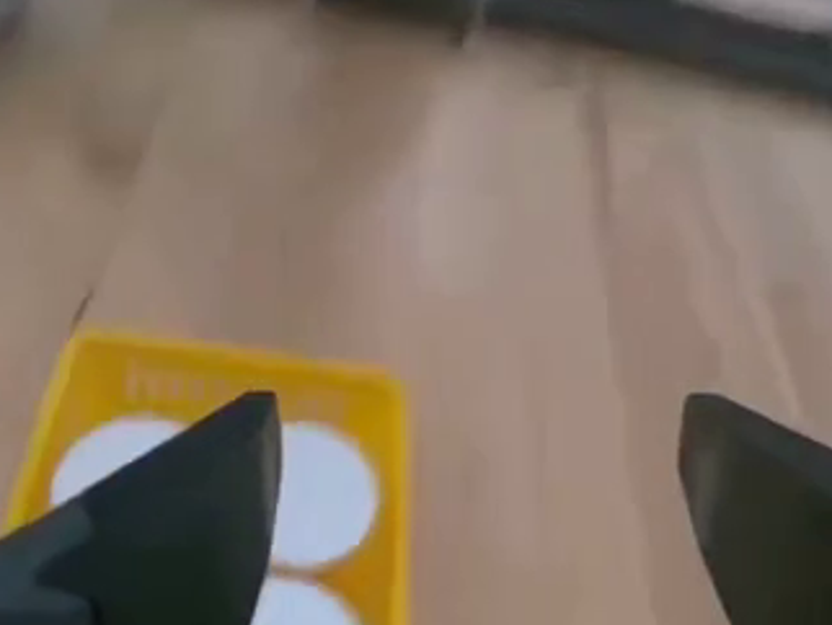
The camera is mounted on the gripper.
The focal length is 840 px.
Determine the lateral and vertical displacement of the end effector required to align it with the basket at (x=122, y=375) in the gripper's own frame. 10.0 centimetres left, 6.2 centimetres down
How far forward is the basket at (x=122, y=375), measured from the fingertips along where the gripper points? 15.2 centimetres
